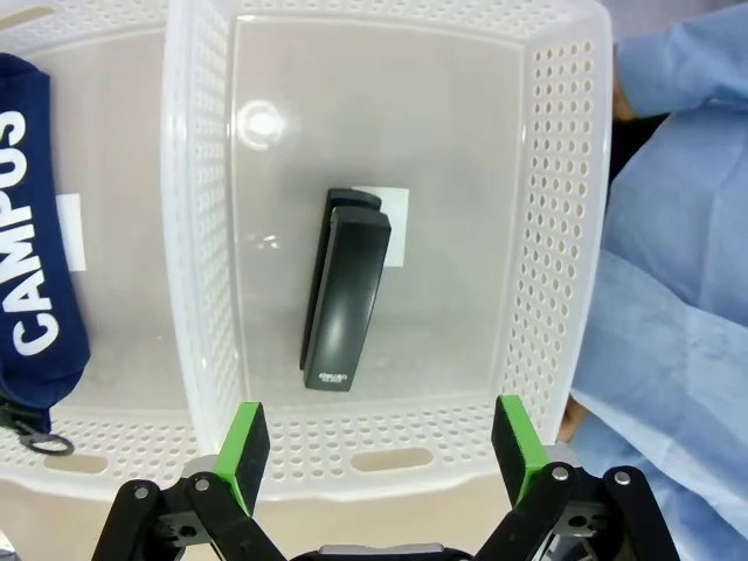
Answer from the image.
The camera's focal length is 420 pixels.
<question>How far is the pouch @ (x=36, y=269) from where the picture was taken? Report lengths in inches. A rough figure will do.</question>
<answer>8 inches or so.</answer>
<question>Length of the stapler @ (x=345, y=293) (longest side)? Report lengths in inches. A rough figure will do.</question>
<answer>Estimated 5 inches.</answer>
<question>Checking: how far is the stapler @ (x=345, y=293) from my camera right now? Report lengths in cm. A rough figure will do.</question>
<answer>Looks like 22 centimeters.</answer>
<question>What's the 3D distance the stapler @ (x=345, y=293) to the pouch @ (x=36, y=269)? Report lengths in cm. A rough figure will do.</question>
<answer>Around 19 centimeters, point to point.</answer>
